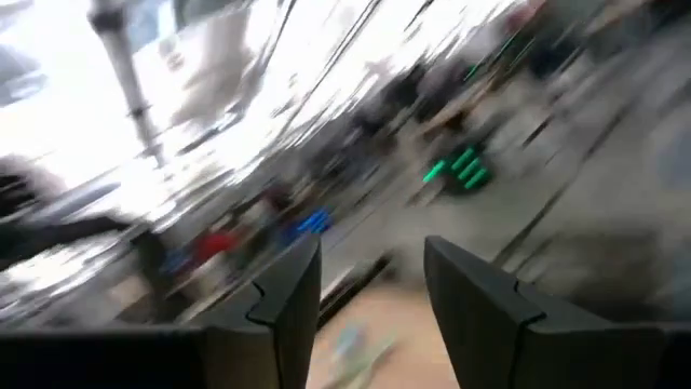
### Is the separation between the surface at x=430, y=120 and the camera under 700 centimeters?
Yes.

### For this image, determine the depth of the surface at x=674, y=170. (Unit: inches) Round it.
72

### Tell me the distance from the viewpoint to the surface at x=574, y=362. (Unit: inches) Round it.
2

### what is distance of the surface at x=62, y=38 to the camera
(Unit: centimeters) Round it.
201

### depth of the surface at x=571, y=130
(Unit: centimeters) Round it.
326

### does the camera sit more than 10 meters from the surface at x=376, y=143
No.

